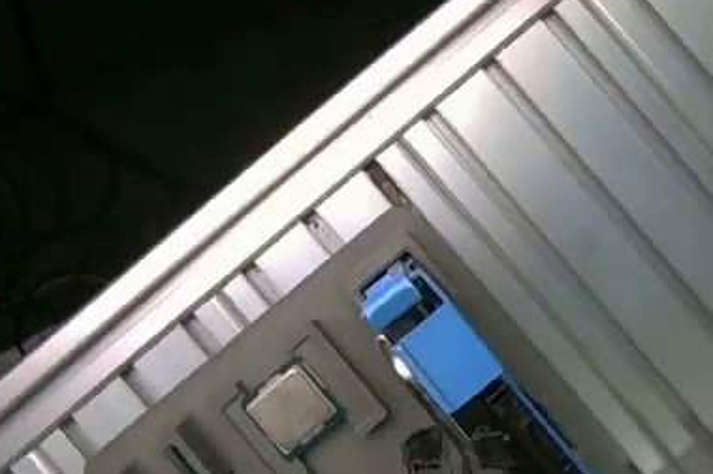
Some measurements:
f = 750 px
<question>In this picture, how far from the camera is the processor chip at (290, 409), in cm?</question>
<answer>34.8 cm</answer>
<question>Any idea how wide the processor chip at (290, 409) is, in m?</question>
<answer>0.033 m</answer>
